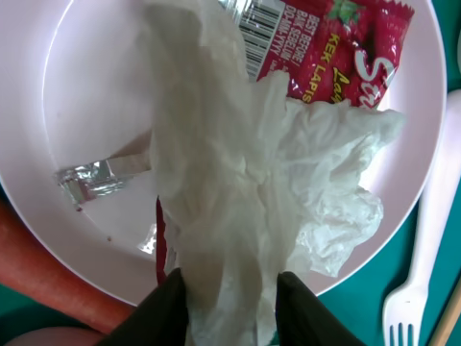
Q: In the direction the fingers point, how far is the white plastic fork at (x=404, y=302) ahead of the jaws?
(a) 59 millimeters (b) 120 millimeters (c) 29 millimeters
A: a
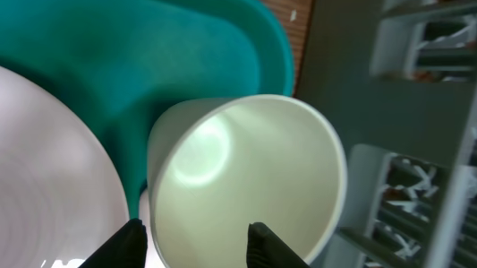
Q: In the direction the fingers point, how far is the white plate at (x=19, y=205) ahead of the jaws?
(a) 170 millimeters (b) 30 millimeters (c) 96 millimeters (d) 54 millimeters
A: d
